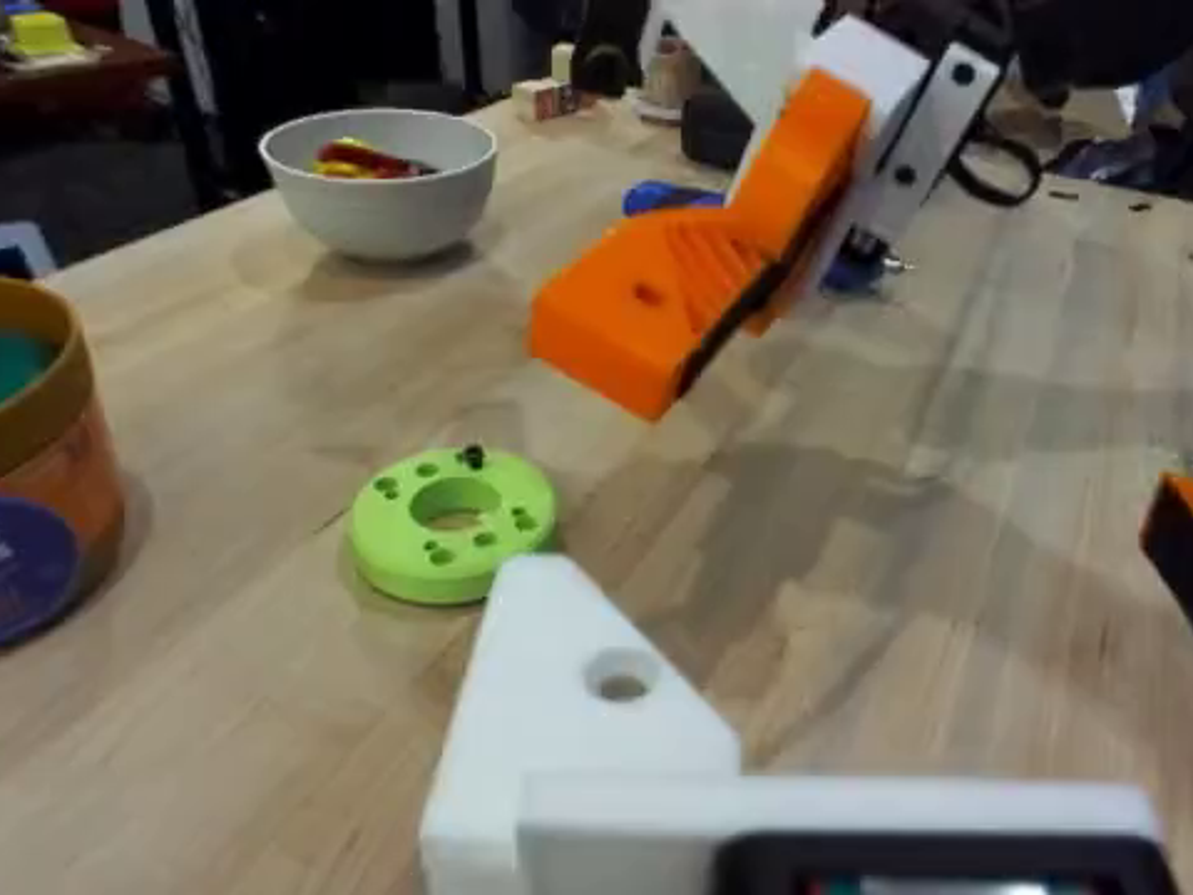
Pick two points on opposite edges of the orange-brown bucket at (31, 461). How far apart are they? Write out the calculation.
Real size ≈ 13.9 cm
Opposite edges: (34, 287), (34, 630)
Size in pixels = 630 - 287 = 343 px
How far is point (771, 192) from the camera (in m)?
0.244
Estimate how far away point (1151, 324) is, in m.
0.650
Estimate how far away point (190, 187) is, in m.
2.903
